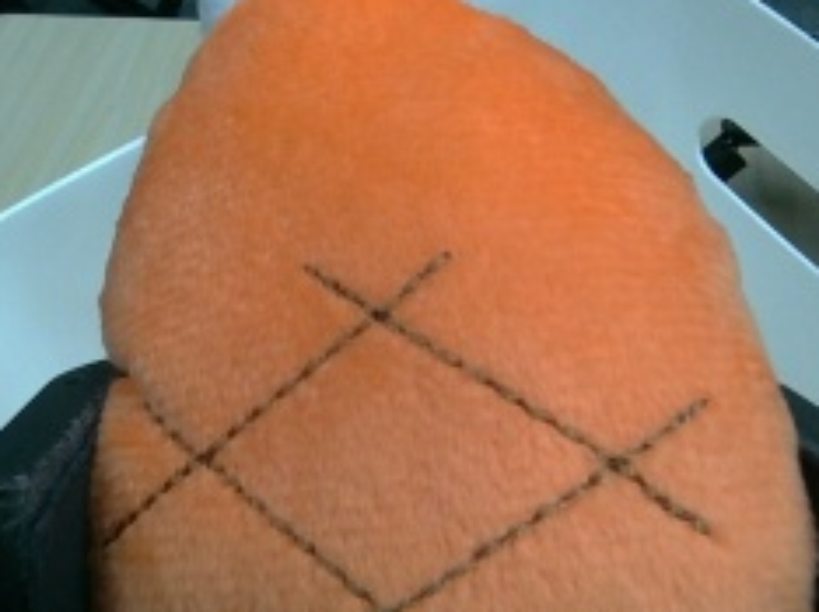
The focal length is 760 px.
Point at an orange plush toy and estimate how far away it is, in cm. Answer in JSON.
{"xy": [456, 526], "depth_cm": 6.0}
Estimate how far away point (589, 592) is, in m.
0.058
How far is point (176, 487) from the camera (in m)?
0.068
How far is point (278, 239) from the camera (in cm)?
7.0
